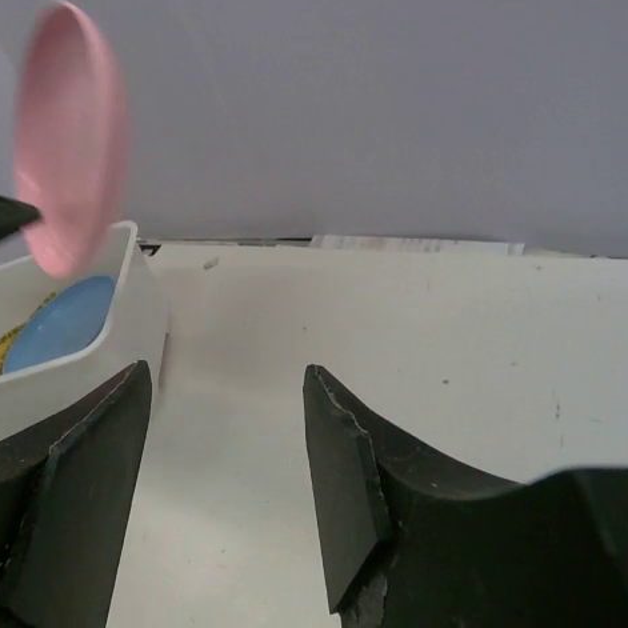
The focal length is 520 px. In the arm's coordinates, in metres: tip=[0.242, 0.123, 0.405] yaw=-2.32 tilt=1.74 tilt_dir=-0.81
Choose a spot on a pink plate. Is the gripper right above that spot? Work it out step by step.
Pink plate: at (71, 104)
Spot straight below the gripper: below the picture
Offset right in the picture ~ -0.142 m
Offset up in the picture ~ 0.326 m
Picture right, in the arm's axes = (cos(yaw), sin(yaw)) = (cos(-2.32), sin(-2.32)) = (-0.681, -0.732)
Picture up, in the arm's axes = (-sin(yaw), cos(yaw)) = (0.732, -0.681)
Move = offset right * picture right + offset up * picture up = -0.142 * (-0.681, -0.732) + 0.326 * (0.732, -0.681) = (0.335, -0.118) m
New position = tip + move = (0.242, 0.123) + (0.335, -0.118) = (0.577, 0.005) m
Length of the move = sqrt(0.335**2 + (-0.118)**2) = 0.355 m
Lined up (within 0.02 m)? 0.355 >= 0.02, so no
